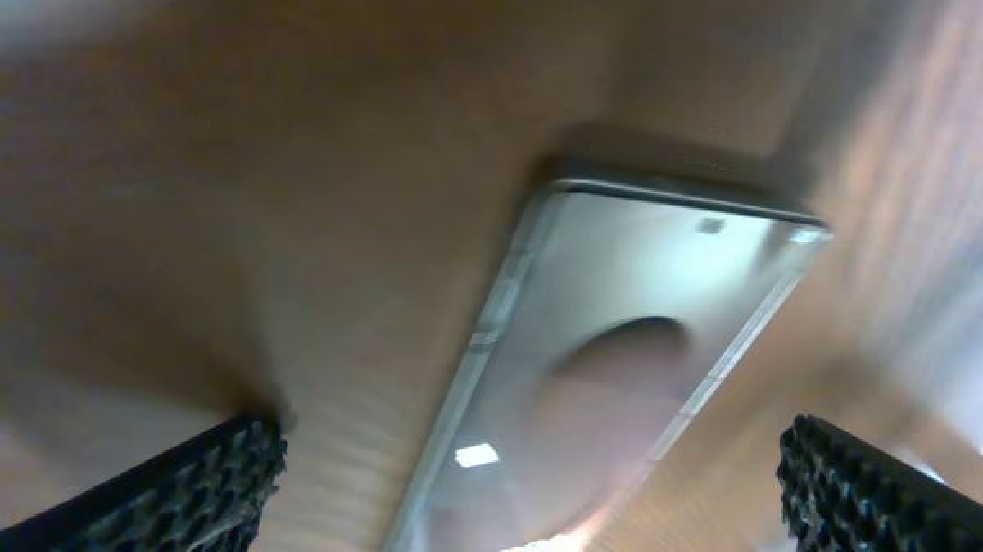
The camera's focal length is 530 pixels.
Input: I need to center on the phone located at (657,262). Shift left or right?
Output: right
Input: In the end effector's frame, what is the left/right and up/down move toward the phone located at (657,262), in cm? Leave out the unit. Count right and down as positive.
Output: 2.7, -2.4
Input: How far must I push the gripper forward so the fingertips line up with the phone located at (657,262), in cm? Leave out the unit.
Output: 2.6
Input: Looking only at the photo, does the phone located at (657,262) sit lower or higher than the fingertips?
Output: higher
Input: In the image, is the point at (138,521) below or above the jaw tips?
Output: below
